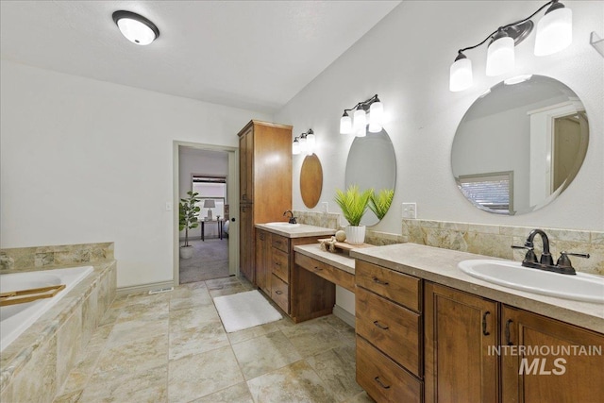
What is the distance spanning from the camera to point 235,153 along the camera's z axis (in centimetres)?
378

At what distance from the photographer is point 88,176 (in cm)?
283

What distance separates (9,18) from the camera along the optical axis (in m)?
1.89

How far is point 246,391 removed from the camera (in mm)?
1473

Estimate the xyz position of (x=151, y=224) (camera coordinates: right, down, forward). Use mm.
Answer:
(-2091, 315, 3168)

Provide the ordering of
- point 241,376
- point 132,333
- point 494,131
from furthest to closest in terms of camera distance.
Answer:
1. point 132,333
2. point 241,376
3. point 494,131

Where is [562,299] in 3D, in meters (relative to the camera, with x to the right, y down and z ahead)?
(0.83, 0.31, 0.72)

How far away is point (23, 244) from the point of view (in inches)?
100

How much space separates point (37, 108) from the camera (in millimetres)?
2602

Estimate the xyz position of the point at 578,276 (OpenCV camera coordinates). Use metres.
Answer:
(1.11, 0.30, 0.91)

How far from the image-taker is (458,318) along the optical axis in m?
0.94

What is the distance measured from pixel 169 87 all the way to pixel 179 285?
2767 mm

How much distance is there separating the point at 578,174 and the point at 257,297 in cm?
293

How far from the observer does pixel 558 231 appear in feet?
3.49

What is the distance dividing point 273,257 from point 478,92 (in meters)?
2.25

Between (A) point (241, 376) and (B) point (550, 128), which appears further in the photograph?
(A) point (241, 376)

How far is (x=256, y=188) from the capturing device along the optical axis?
3.13 metres

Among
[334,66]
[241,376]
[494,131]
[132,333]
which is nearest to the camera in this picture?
[494,131]

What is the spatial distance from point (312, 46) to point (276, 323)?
9.14 ft

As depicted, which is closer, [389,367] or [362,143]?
[389,367]

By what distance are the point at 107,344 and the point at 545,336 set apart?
2.83 meters

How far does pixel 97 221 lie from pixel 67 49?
1885mm

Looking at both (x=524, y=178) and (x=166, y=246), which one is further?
(x=166, y=246)
